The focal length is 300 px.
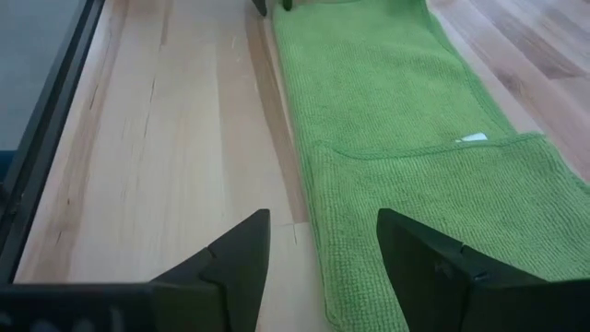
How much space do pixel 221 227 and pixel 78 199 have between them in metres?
0.078

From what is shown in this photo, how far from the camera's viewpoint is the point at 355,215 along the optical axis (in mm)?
161

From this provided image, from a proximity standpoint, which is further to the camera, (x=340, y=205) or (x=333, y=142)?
(x=333, y=142)

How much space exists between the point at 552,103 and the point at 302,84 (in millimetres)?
188

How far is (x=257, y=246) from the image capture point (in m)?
0.081

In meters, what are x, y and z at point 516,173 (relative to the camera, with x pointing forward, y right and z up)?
(0.182, 0.136, -0.004)

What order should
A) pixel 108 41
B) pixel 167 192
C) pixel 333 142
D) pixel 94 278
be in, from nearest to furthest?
1. pixel 94 278
2. pixel 167 192
3. pixel 333 142
4. pixel 108 41

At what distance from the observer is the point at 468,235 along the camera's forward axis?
0.517ft

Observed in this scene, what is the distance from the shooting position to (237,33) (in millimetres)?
250

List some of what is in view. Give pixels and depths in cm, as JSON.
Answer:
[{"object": "small white tag", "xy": [473, 138], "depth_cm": 19.7}, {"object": "cloth", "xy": [405, 184], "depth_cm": 17.4}]

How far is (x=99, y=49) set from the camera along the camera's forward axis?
22.9 cm

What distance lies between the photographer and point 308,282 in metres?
0.140

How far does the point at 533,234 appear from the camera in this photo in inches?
6.29

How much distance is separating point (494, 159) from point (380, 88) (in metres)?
0.089

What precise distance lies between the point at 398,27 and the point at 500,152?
0.479 ft

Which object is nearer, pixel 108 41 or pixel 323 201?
pixel 323 201

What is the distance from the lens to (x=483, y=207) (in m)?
0.168

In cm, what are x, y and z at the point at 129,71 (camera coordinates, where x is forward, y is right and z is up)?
(21.6, -12.2, 7.0)
